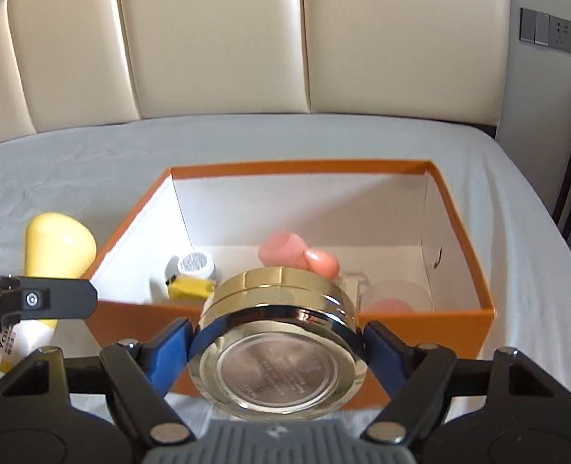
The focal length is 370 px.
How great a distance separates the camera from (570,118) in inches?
29.38

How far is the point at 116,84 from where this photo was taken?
886 millimetres

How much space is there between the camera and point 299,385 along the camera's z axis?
12.4 centimetres

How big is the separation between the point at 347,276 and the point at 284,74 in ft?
1.917

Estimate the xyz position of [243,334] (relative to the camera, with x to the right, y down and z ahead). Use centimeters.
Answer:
(-1.3, 3.2, 11.4)

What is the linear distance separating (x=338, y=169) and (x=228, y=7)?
59.1 cm

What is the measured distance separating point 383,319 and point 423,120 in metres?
0.704

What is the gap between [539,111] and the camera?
2.511 ft

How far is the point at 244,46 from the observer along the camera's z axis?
776 millimetres

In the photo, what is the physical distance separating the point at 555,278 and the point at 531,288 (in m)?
0.050

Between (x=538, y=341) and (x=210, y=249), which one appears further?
(x=210, y=249)

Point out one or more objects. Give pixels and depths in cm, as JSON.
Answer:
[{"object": "cream padded headboard", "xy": [212, 39], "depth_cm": 77.7}, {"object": "small white jar", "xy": [192, 265], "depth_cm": 38.6}, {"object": "bottle", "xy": [56, 246], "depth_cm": 14.2}, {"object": "orange box", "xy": [473, 312], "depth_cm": 19.3}, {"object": "round gold jar", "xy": [280, 329], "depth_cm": 11.3}]

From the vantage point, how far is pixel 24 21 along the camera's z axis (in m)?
0.786

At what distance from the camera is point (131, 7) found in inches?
29.45

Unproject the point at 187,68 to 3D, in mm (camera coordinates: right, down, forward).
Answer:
(-241, -408, 831)

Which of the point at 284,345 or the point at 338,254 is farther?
the point at 338,254

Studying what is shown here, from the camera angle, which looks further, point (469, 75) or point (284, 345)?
point (469, 75)

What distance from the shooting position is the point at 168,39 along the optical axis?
0.790 m
